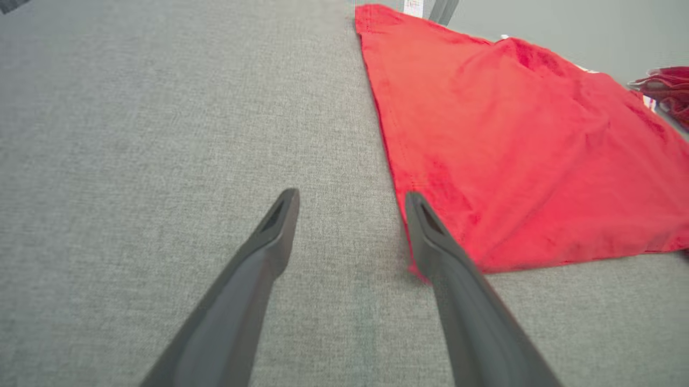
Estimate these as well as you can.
### I want to know how far the point at 491,28 is from the camera. Report lengths in millimetres.
689 mm

### Find the real distance, not the image one, between the point at 289,222 and the point at 568,263. Report lengths in millimetres.
185 mm

### The point at 289,222 and the point at 117,90: which one is nearer to the camera?
The point at 289,222

### how far away is the point at 169,214 from the camera in this shot
Report lengths in millimetres.
133 mm

### Along the viewing direction, how far away is the point at 568,263? Report lengths in millimetres.
166 mm

### How far is the point at 346,90 from where the picture was taken? Report lengths in millimetres.
212 mm

### Report the depth value at the point at 399,263. Report lengths in millimetres.
145 mm

